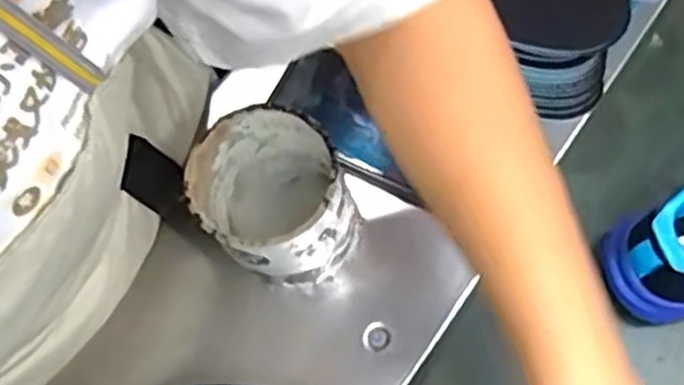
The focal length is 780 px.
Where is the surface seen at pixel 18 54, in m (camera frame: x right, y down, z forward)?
(-0.094, -0.042, 0.247)

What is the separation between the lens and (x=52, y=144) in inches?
10.52

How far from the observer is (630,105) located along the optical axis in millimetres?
558

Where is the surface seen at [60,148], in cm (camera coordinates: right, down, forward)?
(-9.0, -1.5, 27.0)

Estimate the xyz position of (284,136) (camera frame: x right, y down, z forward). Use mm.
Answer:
(-32, -34, 479)

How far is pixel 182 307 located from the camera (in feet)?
1.860

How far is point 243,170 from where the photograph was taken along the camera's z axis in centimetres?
49.2

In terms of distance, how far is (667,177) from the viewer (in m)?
0.548

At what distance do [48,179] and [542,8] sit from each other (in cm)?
31.4

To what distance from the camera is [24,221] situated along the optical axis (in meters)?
0.269

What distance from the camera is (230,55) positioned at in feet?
1.149

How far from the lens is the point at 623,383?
0.286 metres

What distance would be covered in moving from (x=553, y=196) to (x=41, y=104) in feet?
0.602

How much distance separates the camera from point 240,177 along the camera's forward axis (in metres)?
0.497
